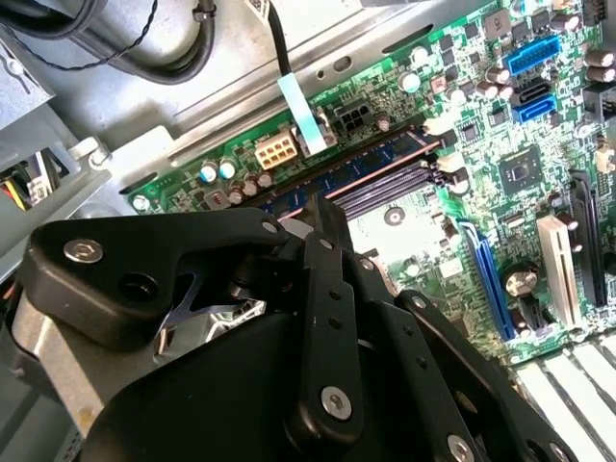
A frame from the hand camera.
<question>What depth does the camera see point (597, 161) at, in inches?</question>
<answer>about 8.2 in</answer>
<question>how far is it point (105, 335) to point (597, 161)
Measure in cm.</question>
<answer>about 24.7 cm</answer>
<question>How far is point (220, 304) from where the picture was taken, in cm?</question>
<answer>about 11.2 cm</answer>
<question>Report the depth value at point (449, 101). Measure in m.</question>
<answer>about 0.186 m</answer>
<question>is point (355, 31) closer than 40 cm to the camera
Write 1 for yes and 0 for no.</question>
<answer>1</answer>
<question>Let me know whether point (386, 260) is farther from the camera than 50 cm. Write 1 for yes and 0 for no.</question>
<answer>0</answer>
